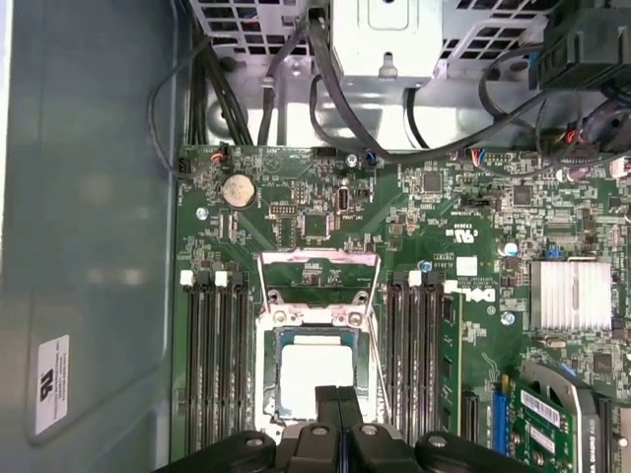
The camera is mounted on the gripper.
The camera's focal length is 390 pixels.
Let me know how far beyond the grey case wall located at (90, 197) the finned heat sink located at (569, 294) sits along the viewing direction. Measure in centimetres.

8.0

Can you estimate how far the point at (579, 419) is from the finned heat sink located at (569, 294) in centimetres?

8.7

From where this photo was taken, how far away is the cpu located at (315, 367) in centimetres?

23.6

Is it the coin battery located at (236, 190) or the point at (579, 419) that's closer to the camera?

point at (579, 419)

What depth would a depth sensor at the camera report for the point at (419, 453) in centimetres?

10.0

Tell me how far into the scene the point at (422, 258) sits, measured from the camera. Measure in centimetres.

24.8

What is the depth value of the point at (376, 119) in centimetres?

26.5

What depth would a depth sensor at the camera report for the point at (376, 378) in centimetres?

24.3

